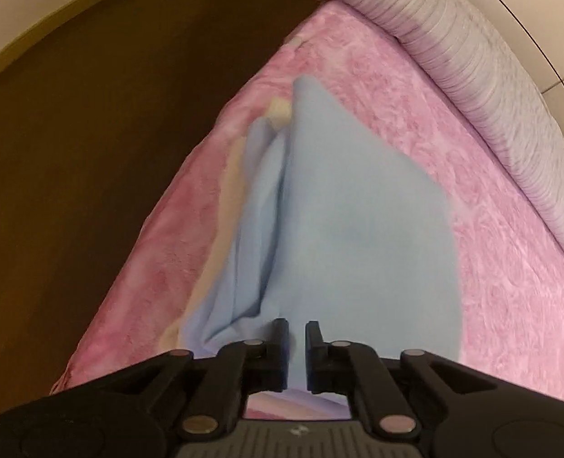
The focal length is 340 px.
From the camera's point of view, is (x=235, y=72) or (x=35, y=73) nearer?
(x=35, y=73)

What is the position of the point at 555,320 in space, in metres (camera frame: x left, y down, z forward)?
(-0.641, 0.201, 0.595)

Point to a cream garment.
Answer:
(280,111)

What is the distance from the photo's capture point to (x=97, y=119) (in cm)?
83.6

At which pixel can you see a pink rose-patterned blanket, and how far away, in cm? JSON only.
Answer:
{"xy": [509, 251], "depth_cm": 53.3}

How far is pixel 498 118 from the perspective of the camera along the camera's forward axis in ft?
1.965

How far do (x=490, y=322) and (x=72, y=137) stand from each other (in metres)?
1.023

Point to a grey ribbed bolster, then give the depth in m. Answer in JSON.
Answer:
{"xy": [509, 92], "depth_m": 0.618}

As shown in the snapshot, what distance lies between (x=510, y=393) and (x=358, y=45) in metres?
0.549

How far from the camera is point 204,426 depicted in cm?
6.2

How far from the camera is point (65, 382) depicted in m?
0.187

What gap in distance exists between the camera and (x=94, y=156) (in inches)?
31.79

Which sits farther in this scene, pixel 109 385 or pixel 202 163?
pixel 202 163

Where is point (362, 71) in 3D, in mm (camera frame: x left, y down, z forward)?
(-113, -233, 457)

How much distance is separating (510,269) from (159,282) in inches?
22.14

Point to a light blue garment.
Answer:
(351, 229)

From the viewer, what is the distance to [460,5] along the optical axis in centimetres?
61.1

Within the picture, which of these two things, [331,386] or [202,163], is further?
[202,163]

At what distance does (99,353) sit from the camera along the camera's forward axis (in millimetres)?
201

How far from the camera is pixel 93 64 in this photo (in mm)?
862

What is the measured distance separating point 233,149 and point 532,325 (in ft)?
1.997
